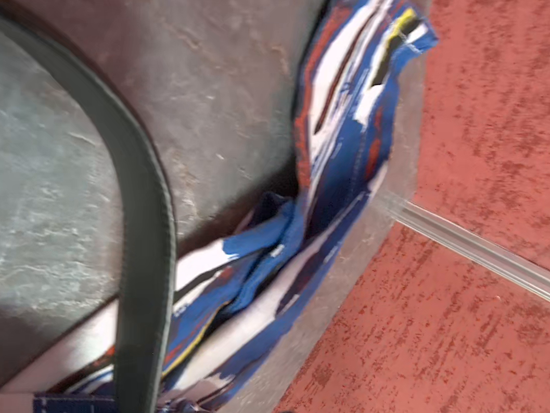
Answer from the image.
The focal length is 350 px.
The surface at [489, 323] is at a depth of 0.637m.
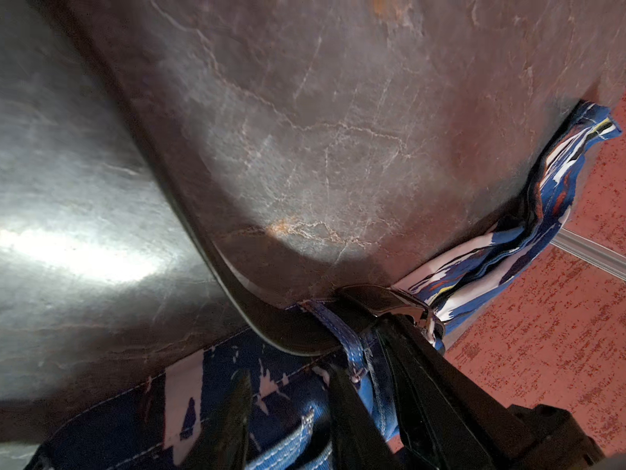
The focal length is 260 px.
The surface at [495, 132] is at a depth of 0.223m.
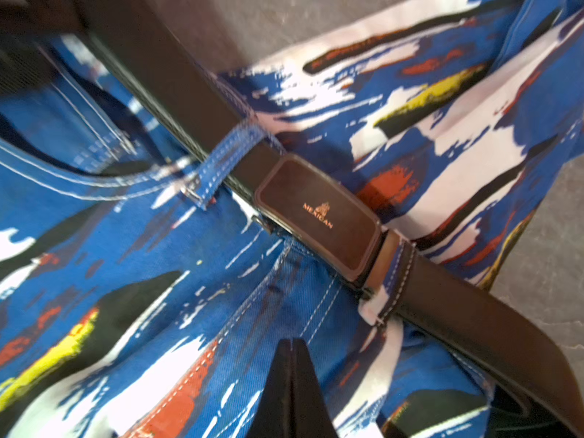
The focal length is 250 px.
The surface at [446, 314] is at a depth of 0.132m.
